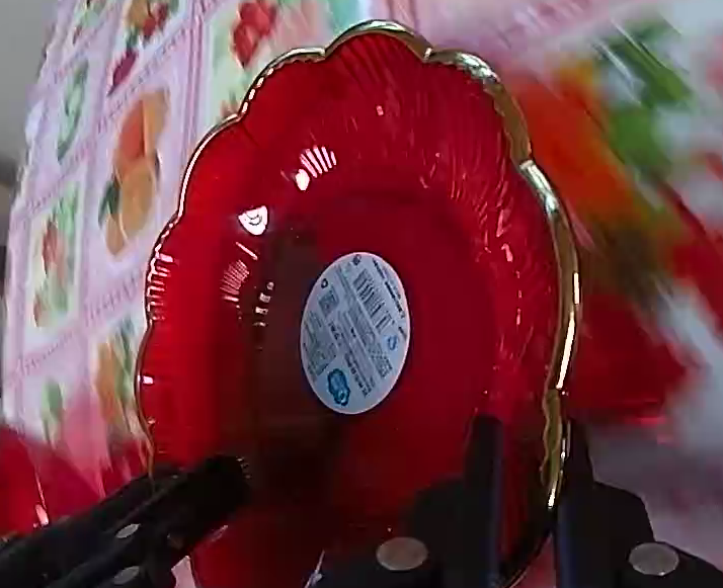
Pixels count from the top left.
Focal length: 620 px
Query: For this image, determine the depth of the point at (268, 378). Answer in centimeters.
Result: 18.0 centimeters.
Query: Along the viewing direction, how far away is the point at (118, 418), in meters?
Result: 0.277 meters.
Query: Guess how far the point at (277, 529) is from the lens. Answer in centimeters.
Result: 16.4 centimeters.
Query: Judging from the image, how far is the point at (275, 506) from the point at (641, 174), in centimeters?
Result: 12.7 centimeters.
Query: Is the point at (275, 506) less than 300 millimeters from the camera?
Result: Yes.
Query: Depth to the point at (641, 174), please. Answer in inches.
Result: 4.7 inches.
